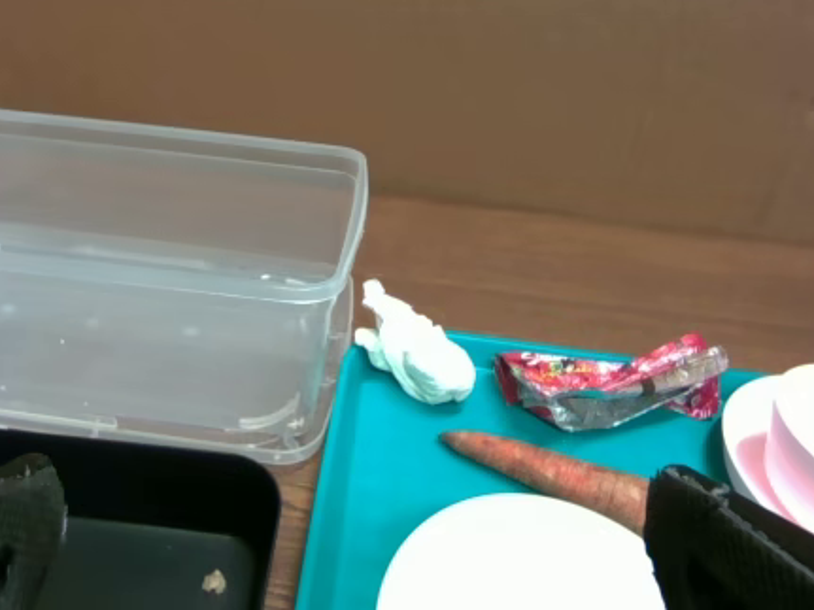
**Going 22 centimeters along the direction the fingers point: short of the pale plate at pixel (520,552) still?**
no

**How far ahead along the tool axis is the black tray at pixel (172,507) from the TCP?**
12.2 centimeters

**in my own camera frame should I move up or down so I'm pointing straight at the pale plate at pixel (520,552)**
down

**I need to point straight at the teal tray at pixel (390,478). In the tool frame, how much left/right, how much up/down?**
1.7 centimeters to the right / 15.3 centimeters down

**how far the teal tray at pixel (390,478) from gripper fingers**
22.0 centimeters

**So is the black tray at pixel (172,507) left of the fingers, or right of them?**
left

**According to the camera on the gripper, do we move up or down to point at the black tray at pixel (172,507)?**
down

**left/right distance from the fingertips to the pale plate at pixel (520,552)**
6.3 centimeters to the right

